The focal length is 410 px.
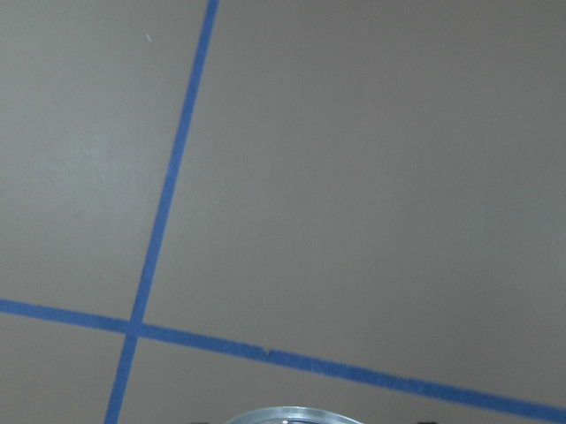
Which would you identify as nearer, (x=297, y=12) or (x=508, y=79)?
(x=508, y=79)

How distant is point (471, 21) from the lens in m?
0.391

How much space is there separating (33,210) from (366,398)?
0.326 meters

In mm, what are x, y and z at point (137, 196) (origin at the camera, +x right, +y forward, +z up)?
(-130, 366, 15)

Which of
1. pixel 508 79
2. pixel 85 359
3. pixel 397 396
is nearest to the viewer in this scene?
pixel 397 396

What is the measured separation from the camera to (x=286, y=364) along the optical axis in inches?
12.23

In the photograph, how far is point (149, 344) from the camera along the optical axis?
0.324 m

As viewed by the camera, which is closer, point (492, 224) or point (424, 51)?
point (492, 224)

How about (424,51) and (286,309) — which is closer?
(286,309)

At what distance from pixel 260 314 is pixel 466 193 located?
0.647 ft

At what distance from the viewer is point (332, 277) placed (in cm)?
32.9

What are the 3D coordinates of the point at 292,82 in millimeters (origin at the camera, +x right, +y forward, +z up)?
(9, 389, 124)

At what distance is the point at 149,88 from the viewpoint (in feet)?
1.324

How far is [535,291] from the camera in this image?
313 millimetres

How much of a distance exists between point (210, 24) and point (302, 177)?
19.7cm

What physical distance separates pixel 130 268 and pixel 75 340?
70 millimetres

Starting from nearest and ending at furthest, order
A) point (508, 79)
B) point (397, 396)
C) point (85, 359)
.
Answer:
1. point (397, 396)
2. point (85, 359)
3. point (508, 79)

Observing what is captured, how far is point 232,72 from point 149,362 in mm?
271

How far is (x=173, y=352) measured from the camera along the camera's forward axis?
32.1 centimetres

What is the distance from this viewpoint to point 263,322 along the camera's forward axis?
32.2 centimetres

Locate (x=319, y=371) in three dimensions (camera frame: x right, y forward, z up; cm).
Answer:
(2.7, 30.7, -11.8)

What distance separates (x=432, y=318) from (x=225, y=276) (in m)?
0.165

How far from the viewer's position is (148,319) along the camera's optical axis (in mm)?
330
